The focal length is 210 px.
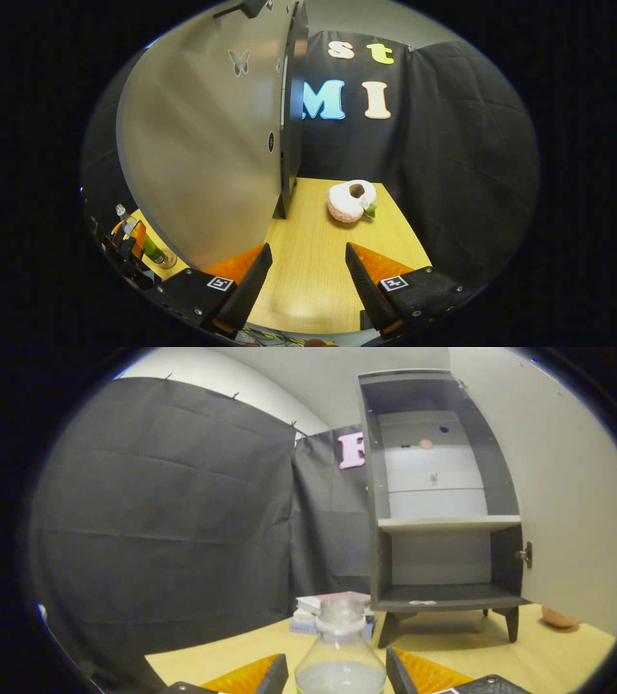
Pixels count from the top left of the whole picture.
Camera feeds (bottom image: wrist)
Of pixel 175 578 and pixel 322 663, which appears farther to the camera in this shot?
pixel 175 578

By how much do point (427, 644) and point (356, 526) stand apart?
2.544 ft

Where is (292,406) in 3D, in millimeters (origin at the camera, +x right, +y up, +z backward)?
(-235, 1603, -2167)

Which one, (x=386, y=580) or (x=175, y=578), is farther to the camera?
(x=175, y=578)

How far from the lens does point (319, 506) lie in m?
1.218

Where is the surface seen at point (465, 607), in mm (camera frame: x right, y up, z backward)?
(335, -201, -309)

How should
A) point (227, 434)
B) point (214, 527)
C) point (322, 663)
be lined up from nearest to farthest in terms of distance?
point (322, 663) → point (214, 527) → point (227, 434)

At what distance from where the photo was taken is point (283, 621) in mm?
664

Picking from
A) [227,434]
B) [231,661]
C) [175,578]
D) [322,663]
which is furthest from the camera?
[227,434]

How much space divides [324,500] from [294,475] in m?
0.329

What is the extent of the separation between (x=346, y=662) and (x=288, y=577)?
3.601ft

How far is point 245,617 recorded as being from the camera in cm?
91.6

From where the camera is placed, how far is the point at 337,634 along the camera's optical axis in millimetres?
103

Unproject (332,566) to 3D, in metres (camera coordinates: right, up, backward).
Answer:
(0.126, -0.278, -1.066)

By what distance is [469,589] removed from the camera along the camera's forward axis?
42.3 centimetres

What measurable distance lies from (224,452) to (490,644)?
1440 mm

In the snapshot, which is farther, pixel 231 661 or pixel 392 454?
pixel 392 454

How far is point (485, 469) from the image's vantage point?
0.485 m

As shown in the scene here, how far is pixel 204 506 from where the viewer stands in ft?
3.007

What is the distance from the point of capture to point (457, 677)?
0.176ft

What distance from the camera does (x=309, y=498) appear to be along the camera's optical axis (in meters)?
1.260

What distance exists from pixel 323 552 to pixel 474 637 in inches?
34.35

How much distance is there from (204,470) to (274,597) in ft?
2.818
